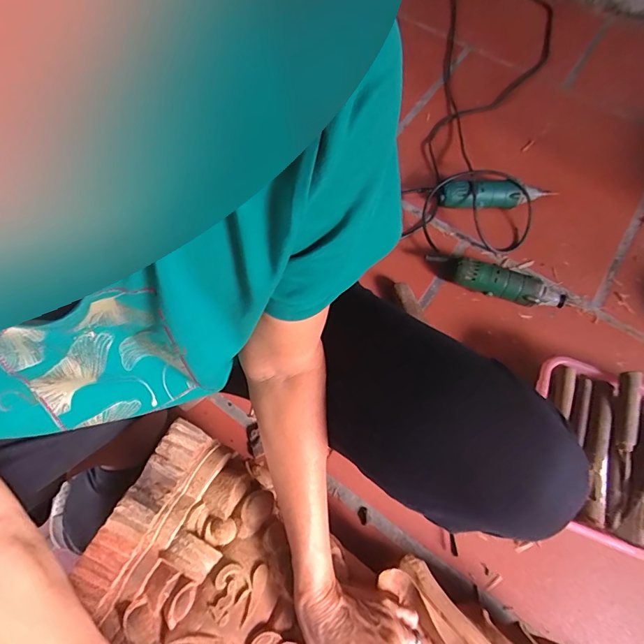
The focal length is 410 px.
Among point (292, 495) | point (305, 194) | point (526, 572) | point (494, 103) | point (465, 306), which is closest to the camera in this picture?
point (305, 194)

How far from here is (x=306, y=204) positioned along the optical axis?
0.620 feet

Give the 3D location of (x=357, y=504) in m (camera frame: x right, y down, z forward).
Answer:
(0.053, 0.274, 0.611)

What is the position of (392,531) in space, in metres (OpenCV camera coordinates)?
(0.104, 0.307, 0.598)

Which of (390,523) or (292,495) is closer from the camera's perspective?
(292,495)

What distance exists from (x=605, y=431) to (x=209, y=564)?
0.558 metres

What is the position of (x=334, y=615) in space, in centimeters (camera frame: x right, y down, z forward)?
(1.2, 26.6, 36.9)

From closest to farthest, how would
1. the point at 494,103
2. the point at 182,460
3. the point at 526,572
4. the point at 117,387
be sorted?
the point at 117,387 → the point at 182,460 → the point at 526,572 → the point at 494,103

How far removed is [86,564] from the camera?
0.386m

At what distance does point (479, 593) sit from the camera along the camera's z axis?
56.7 centimetres

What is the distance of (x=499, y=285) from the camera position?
0.705 m

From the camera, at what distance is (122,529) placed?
15.70 inches

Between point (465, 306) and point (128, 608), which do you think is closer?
point (128, 608)

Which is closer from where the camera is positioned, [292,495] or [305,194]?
[305,194]

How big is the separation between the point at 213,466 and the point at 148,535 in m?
0.086

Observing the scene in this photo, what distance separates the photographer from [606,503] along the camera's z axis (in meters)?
0.559

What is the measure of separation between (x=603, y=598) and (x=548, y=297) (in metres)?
0.447

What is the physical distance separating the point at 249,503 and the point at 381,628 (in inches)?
6.66

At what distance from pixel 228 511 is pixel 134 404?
157mm

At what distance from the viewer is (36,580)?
28.5cm

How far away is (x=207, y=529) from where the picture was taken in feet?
1.378

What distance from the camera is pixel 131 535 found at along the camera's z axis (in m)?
0.398

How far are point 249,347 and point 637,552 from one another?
1.850 ft
